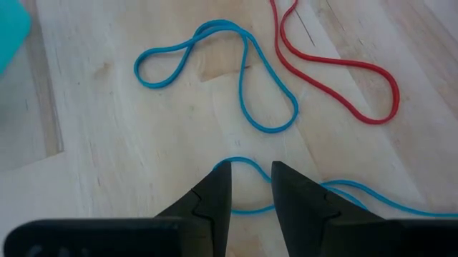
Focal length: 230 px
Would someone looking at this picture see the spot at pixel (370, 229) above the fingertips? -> No.
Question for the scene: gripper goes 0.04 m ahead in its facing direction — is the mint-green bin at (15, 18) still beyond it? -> yes
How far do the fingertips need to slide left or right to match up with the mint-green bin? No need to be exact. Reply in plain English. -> Approximately 0.14 m left.
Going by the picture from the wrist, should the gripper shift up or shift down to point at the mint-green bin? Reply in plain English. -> Up, toward the mint-green bin.
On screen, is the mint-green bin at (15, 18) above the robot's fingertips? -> Yes.
